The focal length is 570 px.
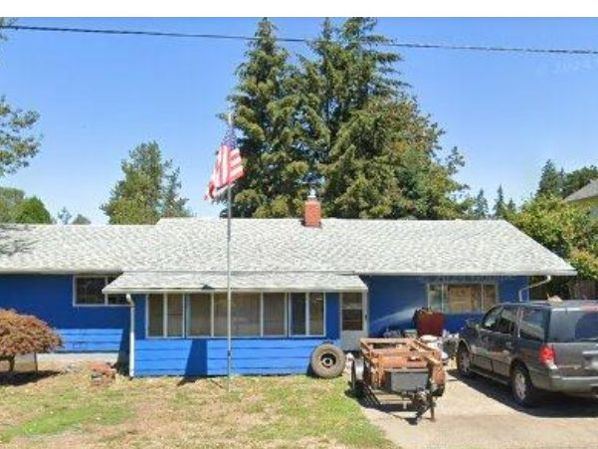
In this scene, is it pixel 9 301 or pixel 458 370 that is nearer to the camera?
pixel 458 370

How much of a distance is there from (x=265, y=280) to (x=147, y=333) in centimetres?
319

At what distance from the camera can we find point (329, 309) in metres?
14.2

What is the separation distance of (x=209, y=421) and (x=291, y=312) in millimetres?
5105

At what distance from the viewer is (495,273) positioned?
16.9 metres

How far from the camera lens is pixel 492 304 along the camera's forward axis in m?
17.3

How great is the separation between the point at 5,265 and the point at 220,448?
442 inches

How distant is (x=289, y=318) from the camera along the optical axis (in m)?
14.1

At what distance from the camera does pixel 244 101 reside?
3545 cm

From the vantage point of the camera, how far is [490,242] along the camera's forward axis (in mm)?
19373

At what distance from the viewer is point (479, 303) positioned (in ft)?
57.1

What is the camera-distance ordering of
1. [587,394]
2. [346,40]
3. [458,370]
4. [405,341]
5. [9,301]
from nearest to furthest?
[587,394]
[405,341]
[458,370]
[9,301]
[346,40]

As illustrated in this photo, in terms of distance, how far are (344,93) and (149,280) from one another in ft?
80.8

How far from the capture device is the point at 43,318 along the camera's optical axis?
637 inches

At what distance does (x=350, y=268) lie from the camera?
16177 millimetres

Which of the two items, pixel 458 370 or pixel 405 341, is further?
pixel 458 370

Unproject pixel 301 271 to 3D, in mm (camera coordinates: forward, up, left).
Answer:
(15421, -1282, -71)

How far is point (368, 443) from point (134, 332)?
7.54 m

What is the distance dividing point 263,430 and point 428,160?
3336 cm

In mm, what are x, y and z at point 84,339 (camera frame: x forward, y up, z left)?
(16165, -3383, 6333)

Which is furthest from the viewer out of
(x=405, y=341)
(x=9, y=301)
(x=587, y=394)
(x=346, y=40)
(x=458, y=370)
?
(x=346, y=40)

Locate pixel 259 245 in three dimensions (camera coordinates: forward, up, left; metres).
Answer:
(17.96, -0.67, 1.27)
